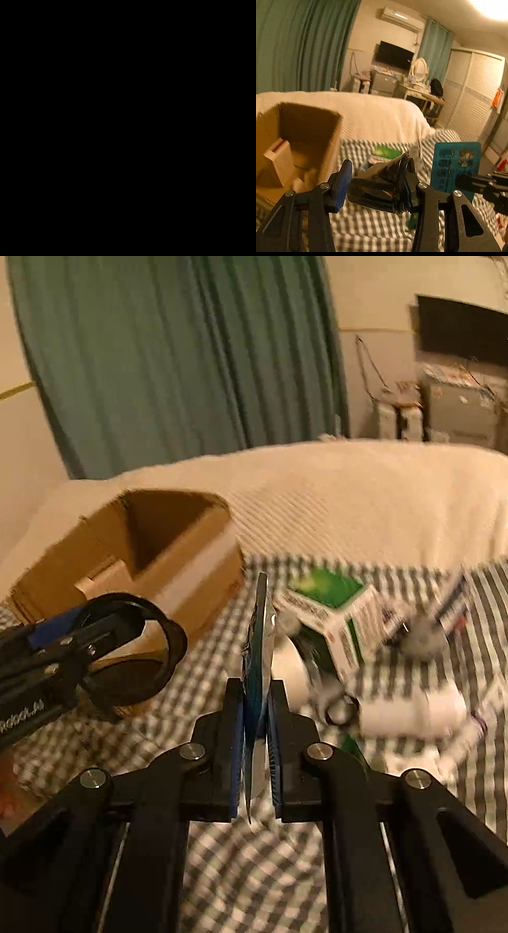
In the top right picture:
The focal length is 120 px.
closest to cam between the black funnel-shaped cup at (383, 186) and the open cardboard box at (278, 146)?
The black funnel-shaped cup, by the look of it.
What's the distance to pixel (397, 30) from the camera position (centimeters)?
I'd estimate 186.1 cm.
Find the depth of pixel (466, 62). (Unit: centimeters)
Pixel (466, 62) sits about 187.8 cm away.
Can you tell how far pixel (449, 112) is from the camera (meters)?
Roughly 2.436 m from the viewpoint.
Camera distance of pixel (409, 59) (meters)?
Somewhere near 2.193 m.
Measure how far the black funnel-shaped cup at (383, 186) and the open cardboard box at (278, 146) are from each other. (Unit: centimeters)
About 26.1 cm.
